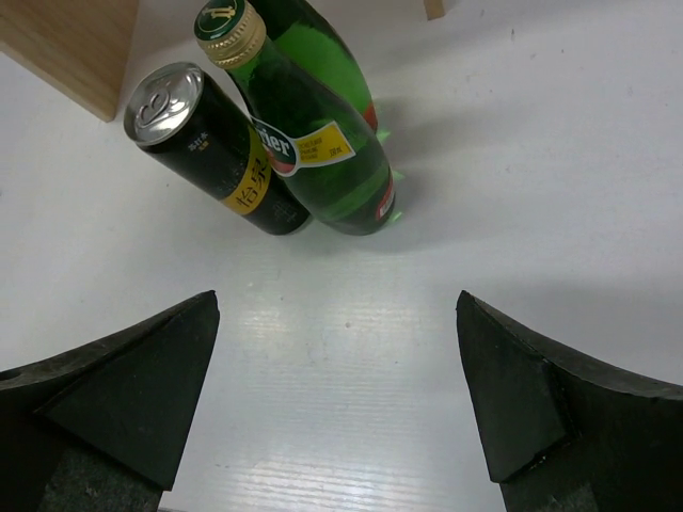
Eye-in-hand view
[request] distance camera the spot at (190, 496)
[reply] Roughly 308 mm.
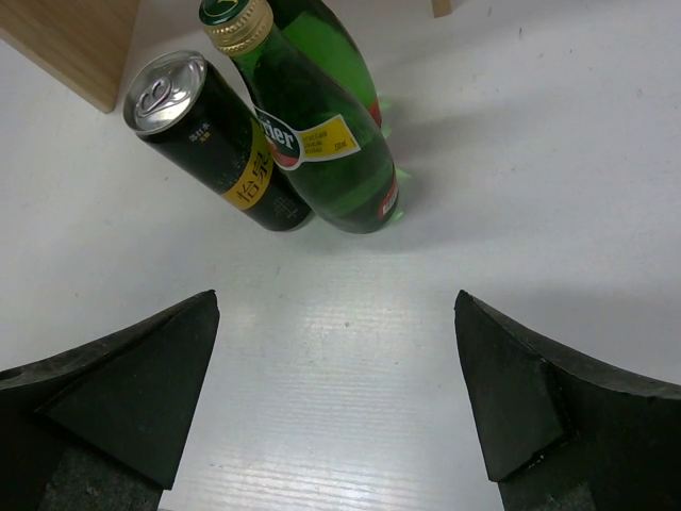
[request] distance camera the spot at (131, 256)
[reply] Roughly 395 mm.
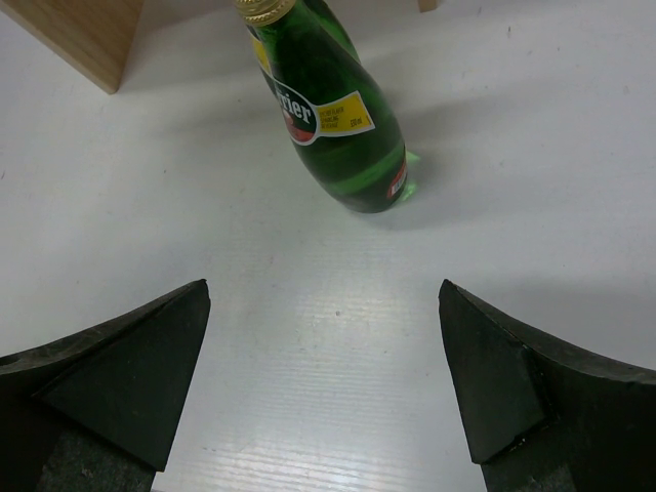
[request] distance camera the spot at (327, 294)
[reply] Roughly 305 mm.
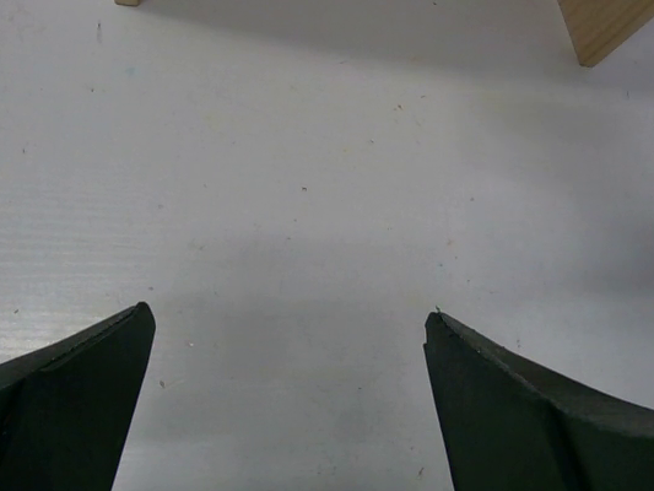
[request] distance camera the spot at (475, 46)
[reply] Roughly 399 mm.
